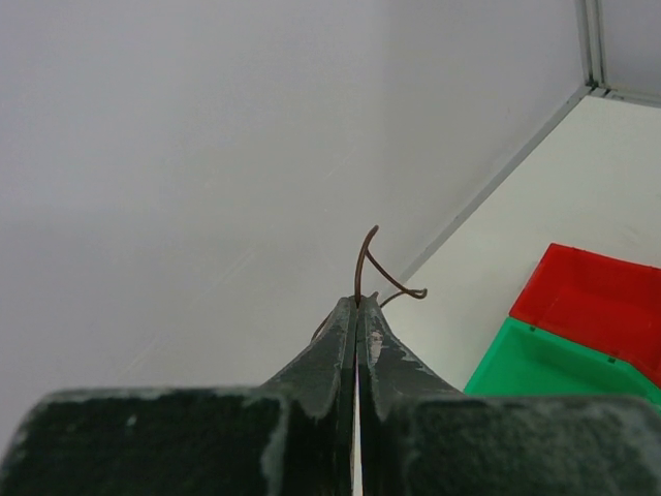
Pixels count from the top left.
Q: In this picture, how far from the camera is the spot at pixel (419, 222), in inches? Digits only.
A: 29.3
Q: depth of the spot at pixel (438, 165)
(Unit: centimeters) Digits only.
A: 71.6
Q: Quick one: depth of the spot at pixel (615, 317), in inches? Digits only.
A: 21.2
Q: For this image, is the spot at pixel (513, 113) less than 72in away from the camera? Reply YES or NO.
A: YES.
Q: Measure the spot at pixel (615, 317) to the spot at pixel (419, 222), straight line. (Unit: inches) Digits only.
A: 12.7
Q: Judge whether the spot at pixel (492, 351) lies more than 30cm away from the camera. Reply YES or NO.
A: YES.
